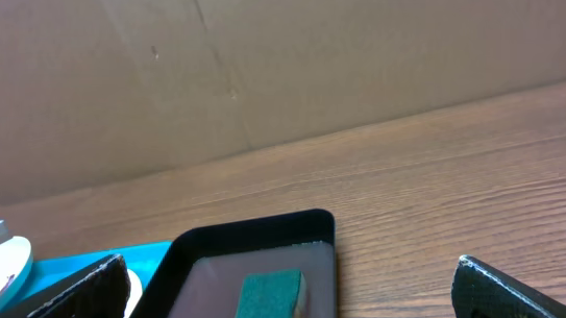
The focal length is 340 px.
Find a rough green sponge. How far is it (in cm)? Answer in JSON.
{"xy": [272, 301], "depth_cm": 28.2}
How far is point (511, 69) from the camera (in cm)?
55.4
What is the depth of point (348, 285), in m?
0.31
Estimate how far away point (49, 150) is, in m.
0.71
